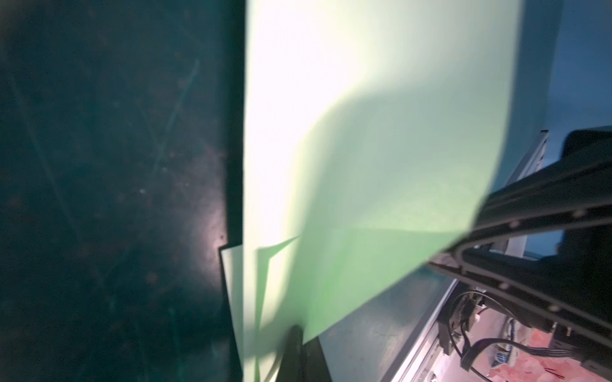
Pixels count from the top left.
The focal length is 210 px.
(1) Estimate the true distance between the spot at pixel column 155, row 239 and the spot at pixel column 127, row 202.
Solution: ~1.1 centimetres
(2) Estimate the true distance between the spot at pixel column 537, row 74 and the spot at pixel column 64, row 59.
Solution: ~41.3 centimetres
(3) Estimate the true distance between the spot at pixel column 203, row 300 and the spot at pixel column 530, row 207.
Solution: ~11.4 centimetres
